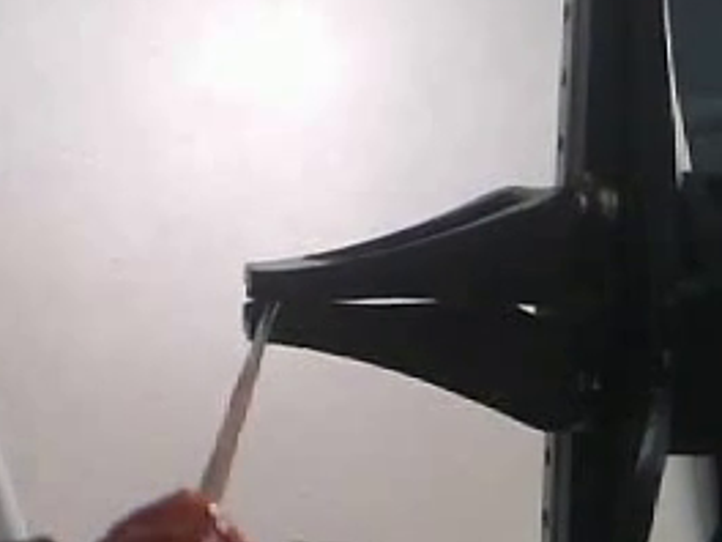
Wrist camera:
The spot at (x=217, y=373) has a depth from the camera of 0.474 m.
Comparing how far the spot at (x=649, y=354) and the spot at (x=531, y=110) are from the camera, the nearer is the spot at (x=649, y=354).
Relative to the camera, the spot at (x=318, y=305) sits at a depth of 0.290 m.
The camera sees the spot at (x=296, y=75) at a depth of 0.535 m.
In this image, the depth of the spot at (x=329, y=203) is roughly 0.549 m.
